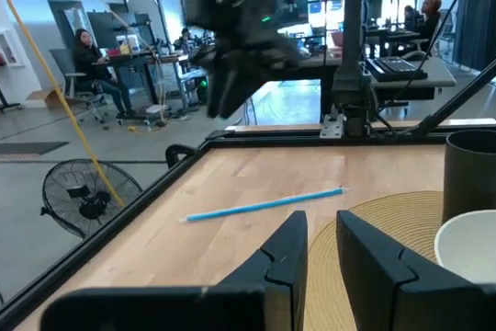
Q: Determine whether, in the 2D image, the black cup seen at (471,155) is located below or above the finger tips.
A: Above.
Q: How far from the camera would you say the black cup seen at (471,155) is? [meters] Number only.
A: 0.306
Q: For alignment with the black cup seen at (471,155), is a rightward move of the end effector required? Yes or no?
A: Yes.
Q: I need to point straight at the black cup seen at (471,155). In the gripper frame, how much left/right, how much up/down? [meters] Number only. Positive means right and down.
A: 0.175, 0.037
